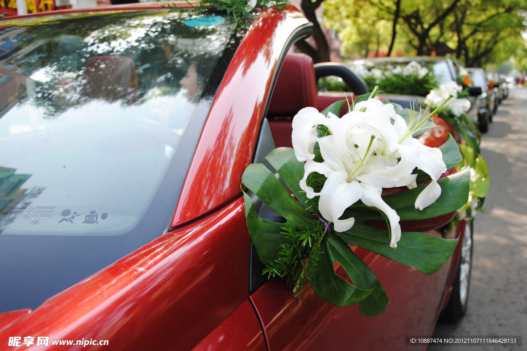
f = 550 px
[request] Report the depth value at the wheel located at (460,281).
A: 5.72 m
B: 0.93 m
C: 3.12 m
D: 1.71 m
[reply] C
[request] Report the depth value at the point at (304,298).
A: 0.20 m
B: 0.80 m
C: 1.62 m
D: 0.40 m
[reply] C
[request] Report the depth value at the point at (166,285).
A: 0.80 m
B: 1.38 m
[reply] B
